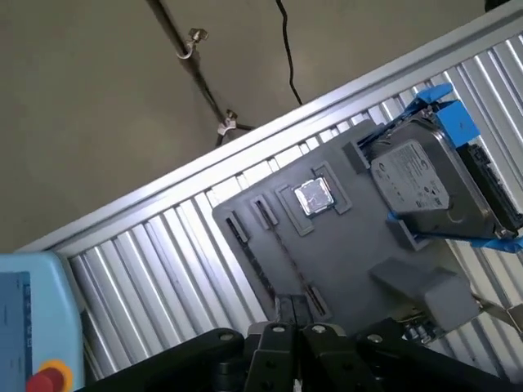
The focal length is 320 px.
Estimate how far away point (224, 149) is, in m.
0.36
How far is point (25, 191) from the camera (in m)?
1.15
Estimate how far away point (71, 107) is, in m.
1.16
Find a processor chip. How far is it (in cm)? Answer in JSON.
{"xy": [313, 193], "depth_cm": 34.1}
